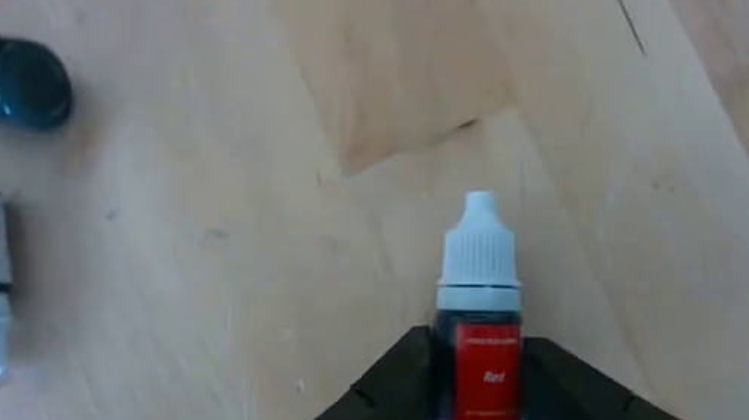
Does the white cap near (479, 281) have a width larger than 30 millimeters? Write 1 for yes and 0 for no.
0
